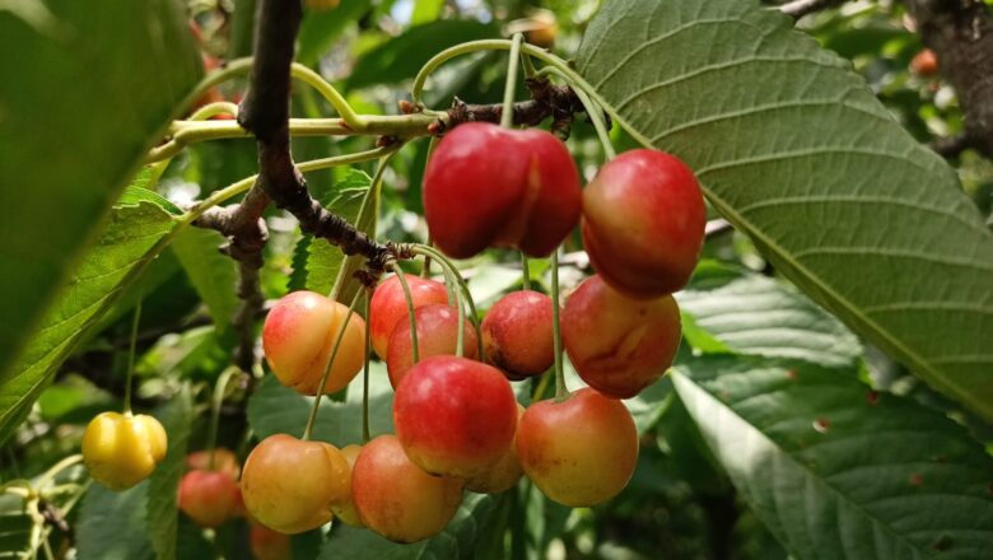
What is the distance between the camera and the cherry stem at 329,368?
8.8 inches, roughly.
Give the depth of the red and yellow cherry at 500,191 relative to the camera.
7.0 inches from the camera.
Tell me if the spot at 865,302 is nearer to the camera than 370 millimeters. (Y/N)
Y
